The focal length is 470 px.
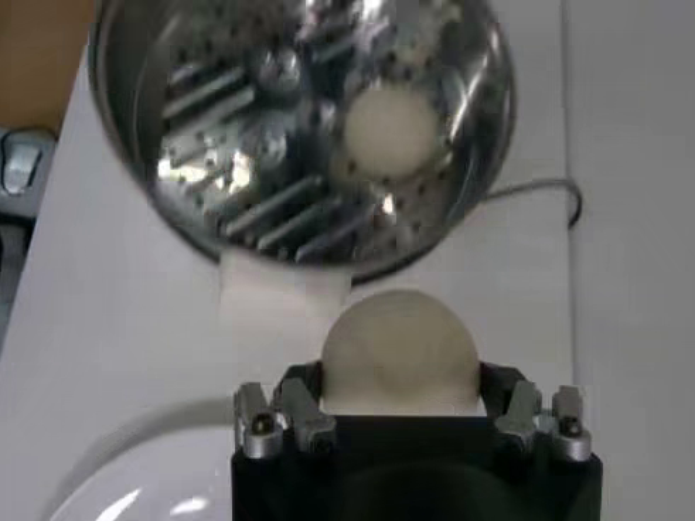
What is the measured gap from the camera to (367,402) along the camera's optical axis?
0.726 feet

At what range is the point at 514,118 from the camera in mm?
338

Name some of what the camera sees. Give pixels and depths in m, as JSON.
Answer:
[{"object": "held bun", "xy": [398, 354], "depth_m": 0.222}]

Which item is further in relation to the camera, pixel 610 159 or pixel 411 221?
pixel 610 159

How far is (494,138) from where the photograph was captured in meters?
0.340

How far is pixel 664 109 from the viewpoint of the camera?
629 millimetres

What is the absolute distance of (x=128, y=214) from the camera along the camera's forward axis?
0.512 metres

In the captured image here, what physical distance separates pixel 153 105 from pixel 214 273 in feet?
0.610

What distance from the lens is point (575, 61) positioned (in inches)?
24.78

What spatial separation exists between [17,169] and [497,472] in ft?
4.000

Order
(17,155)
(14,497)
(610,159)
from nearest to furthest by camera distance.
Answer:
(14,497), (610,159), (17,155)

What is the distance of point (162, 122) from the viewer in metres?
0.379

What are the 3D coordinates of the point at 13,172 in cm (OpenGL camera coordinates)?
(-72.1, 19.1, -106.1)

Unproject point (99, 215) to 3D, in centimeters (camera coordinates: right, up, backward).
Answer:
(-25.9, 4.7, -50.9)

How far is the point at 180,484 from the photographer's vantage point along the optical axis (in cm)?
44.3

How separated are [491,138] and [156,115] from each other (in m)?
0.260

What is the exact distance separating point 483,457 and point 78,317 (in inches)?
17.96

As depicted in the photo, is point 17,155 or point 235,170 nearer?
point 235,170
